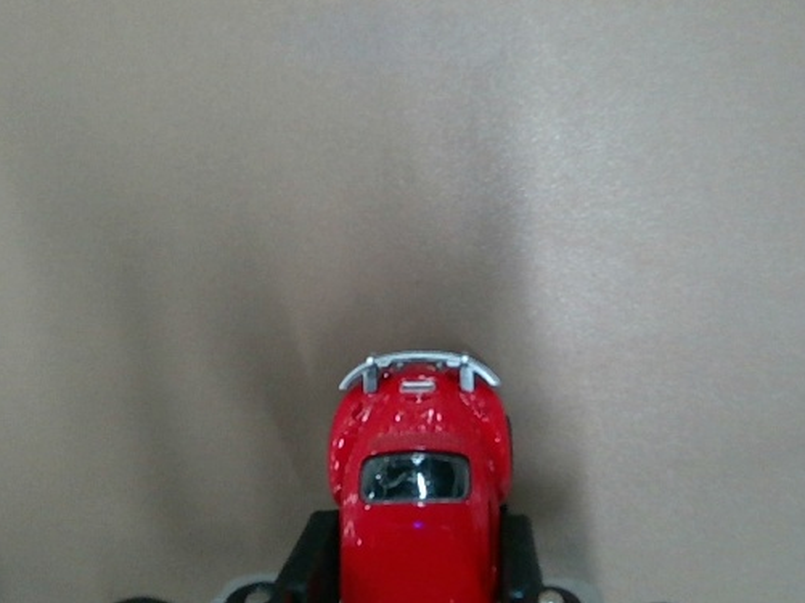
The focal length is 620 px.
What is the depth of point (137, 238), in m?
0.158
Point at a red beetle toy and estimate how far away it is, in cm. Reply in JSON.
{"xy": [420, 444], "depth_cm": 14.4}
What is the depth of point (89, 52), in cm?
15.2
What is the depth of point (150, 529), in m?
0.167
